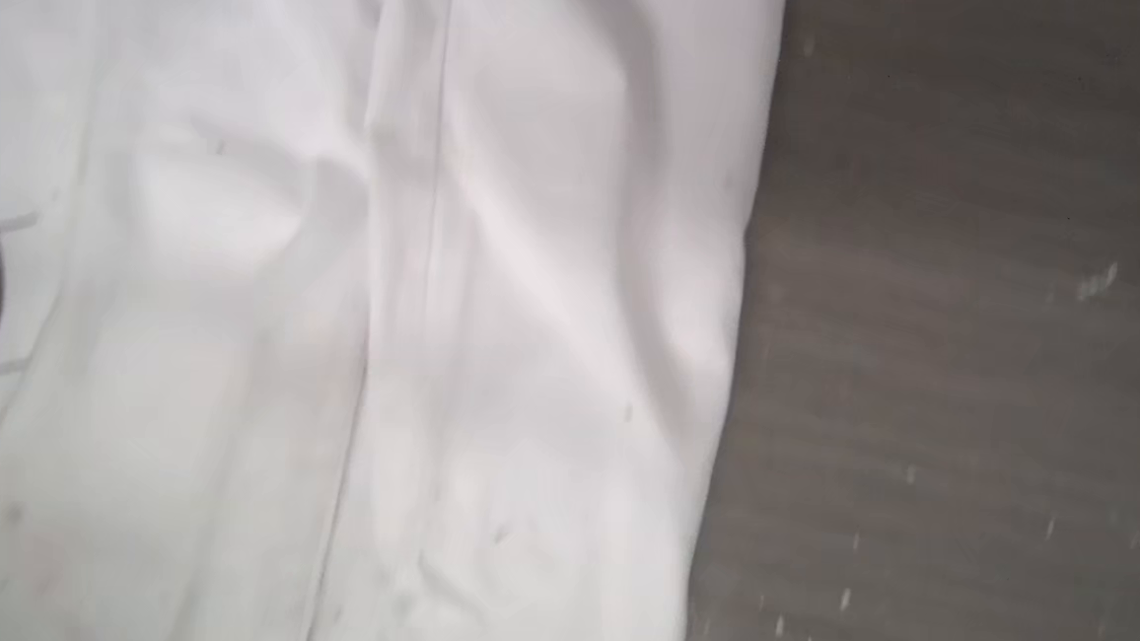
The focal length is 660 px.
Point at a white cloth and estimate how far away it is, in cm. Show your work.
Pixel: (372, 79)
Endpoints: (3, 289), (736, 318)
Size in the image = √((736 - 3)² + (318 - 289)²) = 734 px
True size ≈ 22.4 cm
Depth = focal length · true size / size in the image = 660 · 22.4 / 734 = 20.1 cm
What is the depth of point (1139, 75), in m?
0.174
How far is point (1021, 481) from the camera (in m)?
0.192
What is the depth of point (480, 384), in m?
0.196
